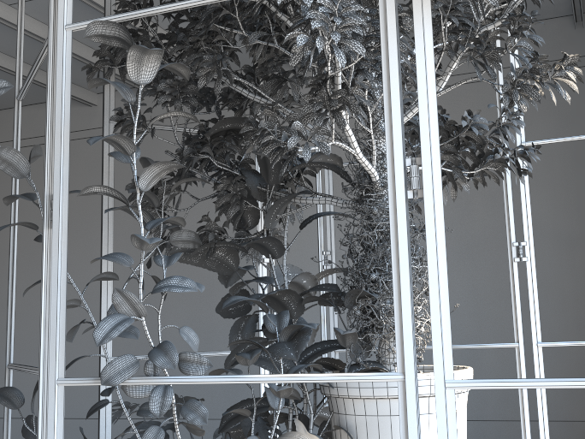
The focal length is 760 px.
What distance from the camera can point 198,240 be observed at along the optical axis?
2.80m

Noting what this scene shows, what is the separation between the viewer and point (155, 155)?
9336mm

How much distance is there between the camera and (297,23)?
2.11 metres

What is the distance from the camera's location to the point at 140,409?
2.67 meters

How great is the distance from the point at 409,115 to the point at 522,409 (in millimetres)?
2018

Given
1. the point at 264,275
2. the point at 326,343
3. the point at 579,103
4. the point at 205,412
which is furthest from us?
the point at 579,103

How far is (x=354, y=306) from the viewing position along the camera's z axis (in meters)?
2.74

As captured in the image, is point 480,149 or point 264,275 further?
point 264,275

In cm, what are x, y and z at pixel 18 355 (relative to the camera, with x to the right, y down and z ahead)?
(-343, 170, 977)

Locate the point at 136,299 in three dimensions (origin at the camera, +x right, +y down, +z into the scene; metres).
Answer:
(-0.43, 0.22, 2.12)

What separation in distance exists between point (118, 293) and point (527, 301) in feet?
19.7

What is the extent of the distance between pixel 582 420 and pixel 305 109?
19.1ft

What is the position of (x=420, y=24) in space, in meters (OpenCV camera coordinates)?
(0.34, -0.52, 2.00)

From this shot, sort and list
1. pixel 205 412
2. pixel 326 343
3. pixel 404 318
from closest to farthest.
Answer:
1. pixel 404 318
2. pixel 205 412
3. pixel 326 343

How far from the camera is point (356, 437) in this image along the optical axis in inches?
106

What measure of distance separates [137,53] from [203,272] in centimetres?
688

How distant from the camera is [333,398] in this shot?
9.15 ft

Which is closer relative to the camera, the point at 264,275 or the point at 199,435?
the point at 199,435

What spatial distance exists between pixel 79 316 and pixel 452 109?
5.13 meters

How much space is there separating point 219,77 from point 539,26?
5859 millimetres

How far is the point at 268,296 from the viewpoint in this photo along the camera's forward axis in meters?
2.97

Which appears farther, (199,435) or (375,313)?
(375,313)

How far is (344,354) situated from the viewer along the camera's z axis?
8.08m
